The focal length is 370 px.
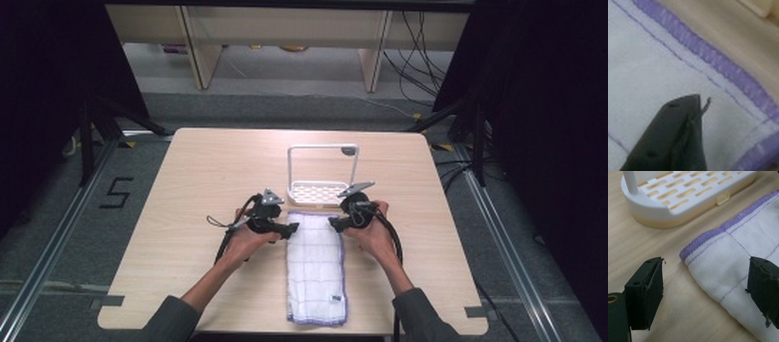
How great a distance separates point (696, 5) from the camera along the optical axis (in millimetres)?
145

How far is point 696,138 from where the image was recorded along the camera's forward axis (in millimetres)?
84

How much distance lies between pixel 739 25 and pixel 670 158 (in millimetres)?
83

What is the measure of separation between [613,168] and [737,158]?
3.5cm

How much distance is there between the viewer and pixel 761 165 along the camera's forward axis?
112 mm

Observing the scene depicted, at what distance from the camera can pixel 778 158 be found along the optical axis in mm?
114

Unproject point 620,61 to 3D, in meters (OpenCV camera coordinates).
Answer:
(-0.025, -0.008, 0.136)

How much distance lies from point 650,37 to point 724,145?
5.4 cm

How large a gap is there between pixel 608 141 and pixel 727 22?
6.4cm

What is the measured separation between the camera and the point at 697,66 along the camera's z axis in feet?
0.387

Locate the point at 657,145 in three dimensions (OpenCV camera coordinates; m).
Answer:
(-0.006, 0.011, 0.070)

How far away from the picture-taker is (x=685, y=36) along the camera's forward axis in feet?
0.443

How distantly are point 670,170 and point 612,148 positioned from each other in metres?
0.044

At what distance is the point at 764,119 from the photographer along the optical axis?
0.362ft

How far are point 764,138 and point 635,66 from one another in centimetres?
5.3

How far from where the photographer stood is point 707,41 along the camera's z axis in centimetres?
13.8

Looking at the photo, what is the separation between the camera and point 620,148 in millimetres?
105

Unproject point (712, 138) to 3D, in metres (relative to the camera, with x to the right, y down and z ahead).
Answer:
(0.006, 0.015, 0.101)
